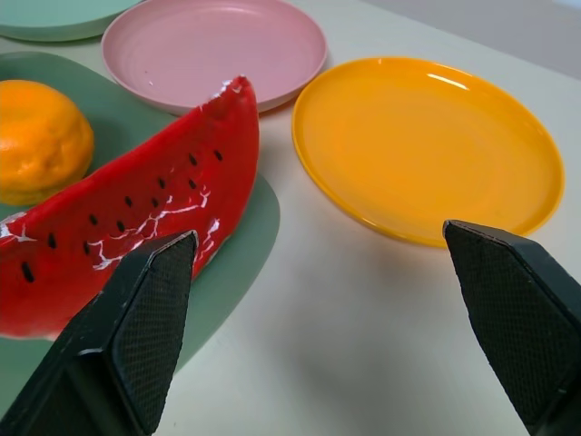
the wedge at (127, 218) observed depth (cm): 15.7
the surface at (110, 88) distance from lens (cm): 30.7
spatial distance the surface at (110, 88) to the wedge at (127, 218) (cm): 20.4
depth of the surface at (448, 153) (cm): 29.0
